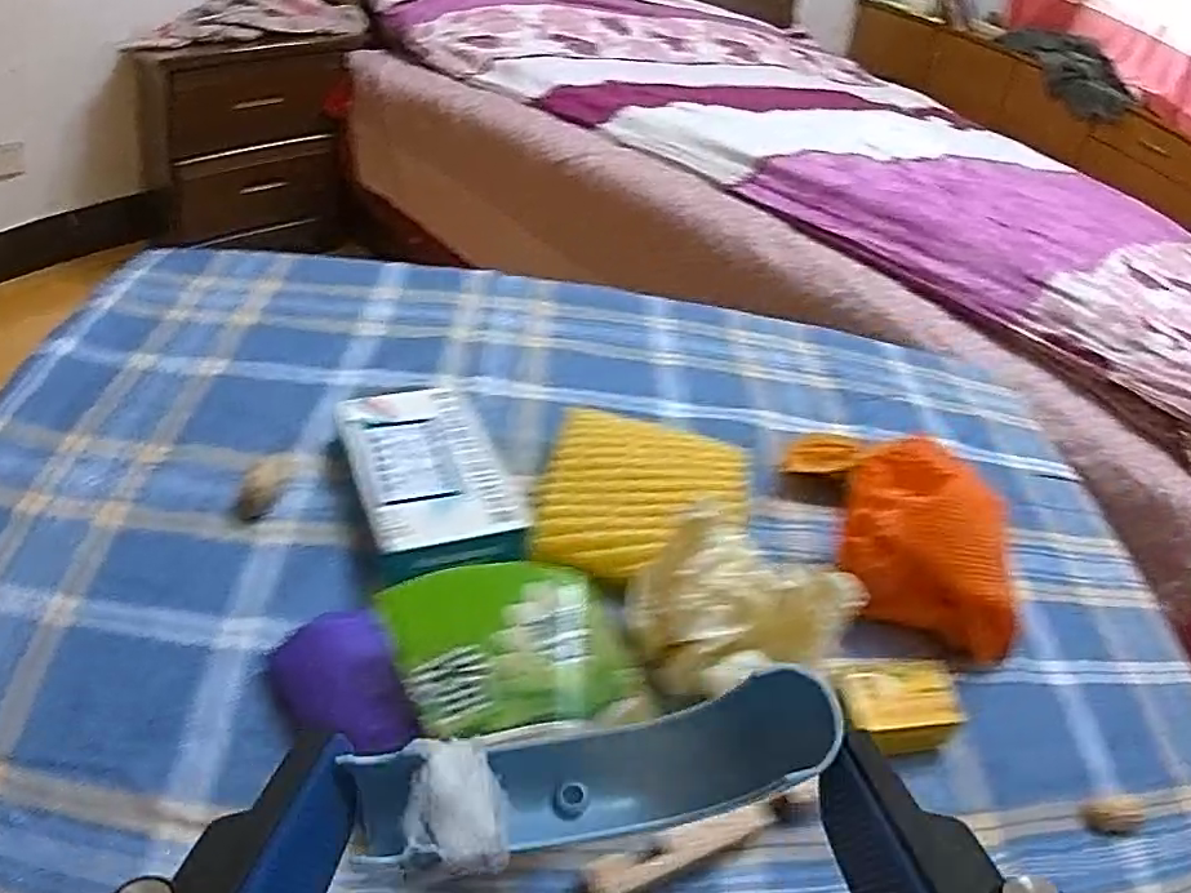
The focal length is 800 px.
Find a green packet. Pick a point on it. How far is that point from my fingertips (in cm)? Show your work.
Where the fingertips would meet: at (593, 737), depth ≈ 13.1 cm
Green packet: at (500, 647), depth ≈ 19.0 cm
Forward = object depth - fingertip depth = 19.0 - 13.1 = 5.9 cm
Right of the fingertips ≈ -2.3 cm
Down from the fingertips ≈ -0.7 cm
Distance = √(forward² + right² + down²) = √(5.9² + (-2.3)² + (-0.7)²) = 6.4 cm
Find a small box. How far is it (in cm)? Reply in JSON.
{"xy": [435, 489], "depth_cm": 26.8}
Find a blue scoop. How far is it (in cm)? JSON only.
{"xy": [614, 781], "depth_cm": 11.7}
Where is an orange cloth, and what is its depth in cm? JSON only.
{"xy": [923, 542], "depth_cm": 26.2}
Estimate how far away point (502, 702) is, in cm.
18.2
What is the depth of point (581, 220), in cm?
109.3
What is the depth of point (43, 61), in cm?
120.1
